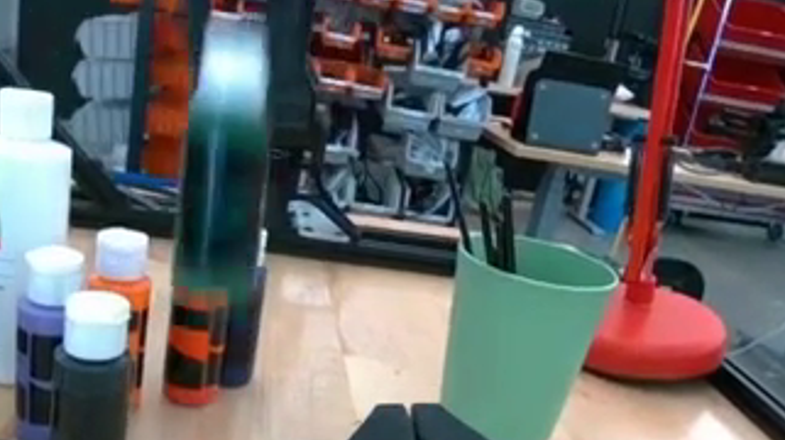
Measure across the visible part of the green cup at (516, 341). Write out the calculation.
Actual size ≈ 7.4 cm
Endpoints: (450, 314), (581, 368)
Apparent size = sqrt((581 - 450)^2 + (368 - 314)^2) = 142 px
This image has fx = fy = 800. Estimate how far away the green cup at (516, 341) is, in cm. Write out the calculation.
Depth = focal length * actual size / apparent size = 800 * 7.4 / 142 = 41.7 cm
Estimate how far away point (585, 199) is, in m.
3.839
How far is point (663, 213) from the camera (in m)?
0.602
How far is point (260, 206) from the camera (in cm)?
31.7
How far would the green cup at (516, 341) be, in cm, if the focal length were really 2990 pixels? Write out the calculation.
Depth = focal length * actual size / apparent size = 2990 * 7.4 / 142 = 155.8 cm
